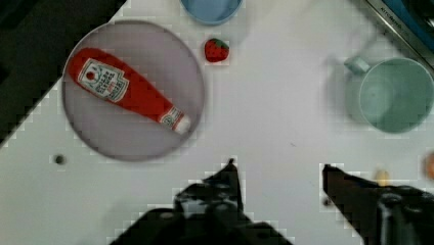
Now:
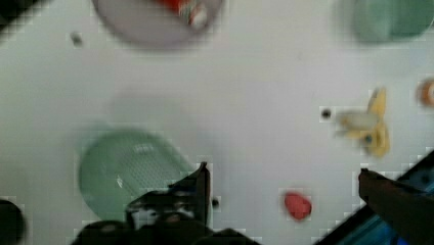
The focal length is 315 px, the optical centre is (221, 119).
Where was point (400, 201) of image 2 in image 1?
on the gripper
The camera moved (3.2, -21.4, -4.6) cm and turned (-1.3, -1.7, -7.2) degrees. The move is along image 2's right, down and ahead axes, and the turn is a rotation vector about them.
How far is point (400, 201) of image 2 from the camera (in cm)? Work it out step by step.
Same point in image 1: it moves with the camera, so can't triangulate
Estimated depth ≈ 13.3 cm
